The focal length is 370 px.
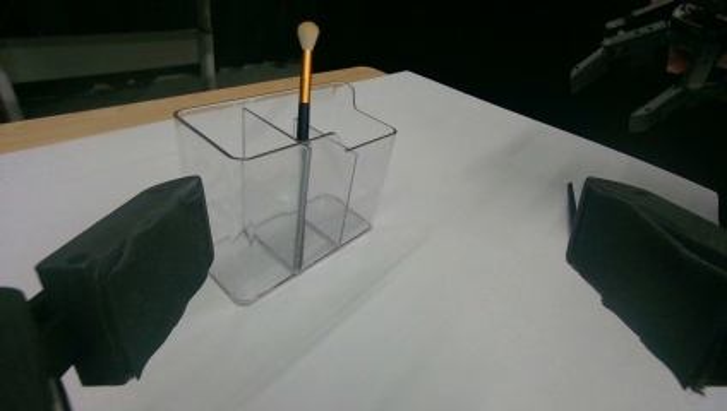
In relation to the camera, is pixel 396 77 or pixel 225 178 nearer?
pixel 225 178

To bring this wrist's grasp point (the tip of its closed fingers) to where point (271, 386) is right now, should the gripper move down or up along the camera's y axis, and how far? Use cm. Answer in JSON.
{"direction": "down", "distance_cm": 9.6}

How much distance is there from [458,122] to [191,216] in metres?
0.51

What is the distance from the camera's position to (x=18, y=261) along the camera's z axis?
22.2cm

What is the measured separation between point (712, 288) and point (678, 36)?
0.38 m

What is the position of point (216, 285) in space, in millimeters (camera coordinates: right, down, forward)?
(-92, 50, 233)

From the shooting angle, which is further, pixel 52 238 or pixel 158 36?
pixel 158 36

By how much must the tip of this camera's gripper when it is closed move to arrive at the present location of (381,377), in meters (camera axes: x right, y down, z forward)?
(0.005, 0.098, 0.093)

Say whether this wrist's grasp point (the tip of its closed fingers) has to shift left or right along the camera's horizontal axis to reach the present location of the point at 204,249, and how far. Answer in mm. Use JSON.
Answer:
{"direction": "left", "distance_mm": 41}

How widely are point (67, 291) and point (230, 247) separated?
0.489 ft

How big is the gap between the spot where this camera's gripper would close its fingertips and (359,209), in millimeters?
164

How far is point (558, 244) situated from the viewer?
33.2cm

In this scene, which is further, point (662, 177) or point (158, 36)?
point (158, 36)

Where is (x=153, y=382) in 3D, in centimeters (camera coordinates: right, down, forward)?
(-10.1, 8.6, 17.8)

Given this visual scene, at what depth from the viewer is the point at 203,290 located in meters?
0.23

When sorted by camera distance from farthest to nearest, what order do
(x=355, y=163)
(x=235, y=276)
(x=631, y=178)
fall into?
(x=631, y=178), (x=355, y=163), (x=235, y=276)

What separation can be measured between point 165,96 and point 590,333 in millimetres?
2098

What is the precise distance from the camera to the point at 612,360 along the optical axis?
0.776 ft

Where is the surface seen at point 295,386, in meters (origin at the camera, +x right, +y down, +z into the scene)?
(-0.035, 0.092, 0.189)

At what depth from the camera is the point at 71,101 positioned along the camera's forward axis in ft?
5.62

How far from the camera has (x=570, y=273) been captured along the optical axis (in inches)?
11.89

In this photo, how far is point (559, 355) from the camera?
233mm

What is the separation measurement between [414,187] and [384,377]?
0.679 feet

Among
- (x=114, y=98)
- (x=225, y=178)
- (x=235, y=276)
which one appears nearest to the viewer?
(x=225, y=178)

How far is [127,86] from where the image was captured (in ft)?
6.21

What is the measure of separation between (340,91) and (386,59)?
114.5 centimetres

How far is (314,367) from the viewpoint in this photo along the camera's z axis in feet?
0.65
